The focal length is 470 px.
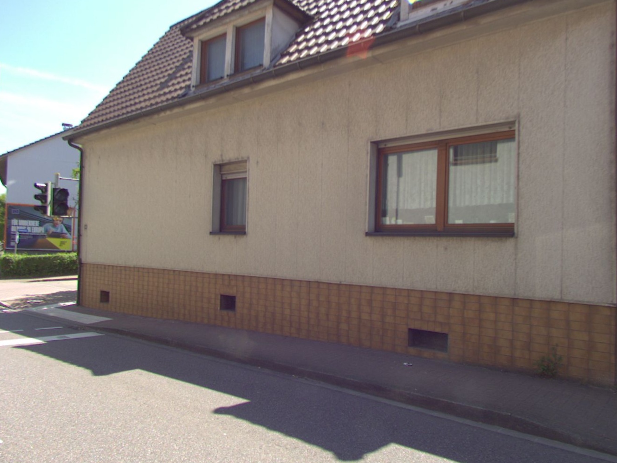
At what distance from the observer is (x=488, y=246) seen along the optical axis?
607cm

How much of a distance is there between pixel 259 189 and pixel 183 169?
234 centimetres

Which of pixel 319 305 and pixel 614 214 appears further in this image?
pixel 319 305

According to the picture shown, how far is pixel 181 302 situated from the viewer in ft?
32.6

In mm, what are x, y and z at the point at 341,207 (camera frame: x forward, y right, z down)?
(7466, 519, -369)

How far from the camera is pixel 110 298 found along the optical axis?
11.7 meters

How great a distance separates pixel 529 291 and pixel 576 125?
192 centimetres

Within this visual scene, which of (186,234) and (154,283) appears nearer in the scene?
(186,234)

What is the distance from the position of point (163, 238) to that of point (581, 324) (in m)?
8.06

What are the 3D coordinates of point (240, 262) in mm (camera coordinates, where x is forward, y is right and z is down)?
(8822, -1297, 559)

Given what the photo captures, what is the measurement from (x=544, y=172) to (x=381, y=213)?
7.76 feet

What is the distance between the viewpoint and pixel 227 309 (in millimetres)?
9109

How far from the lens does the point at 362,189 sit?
7232 mm

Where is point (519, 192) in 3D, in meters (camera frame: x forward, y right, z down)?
(5.87, 2.57, -0.46)

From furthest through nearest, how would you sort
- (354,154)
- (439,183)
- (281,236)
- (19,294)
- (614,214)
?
1. (19,294)
2. (281,236)
3. (354,154)
4. (439,183)
5. (614,214)

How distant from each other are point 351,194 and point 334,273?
125 centimetres

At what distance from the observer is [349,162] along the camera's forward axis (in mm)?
7424

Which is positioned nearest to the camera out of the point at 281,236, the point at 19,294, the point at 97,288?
the point at 281,236

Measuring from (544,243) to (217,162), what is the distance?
613 centimetres

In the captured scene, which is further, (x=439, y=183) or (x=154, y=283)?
(x=154, y=283)

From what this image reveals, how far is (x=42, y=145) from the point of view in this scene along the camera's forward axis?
2865 centimetres

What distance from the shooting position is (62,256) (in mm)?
24506

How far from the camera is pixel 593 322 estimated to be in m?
5.36
